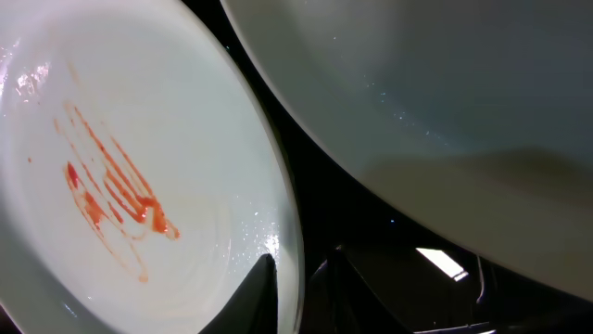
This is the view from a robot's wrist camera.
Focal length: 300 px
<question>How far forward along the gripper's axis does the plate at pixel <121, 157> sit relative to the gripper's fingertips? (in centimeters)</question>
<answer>3.8</answer>
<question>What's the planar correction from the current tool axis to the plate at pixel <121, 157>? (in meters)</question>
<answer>0.069 left, 0.024 up</answer>
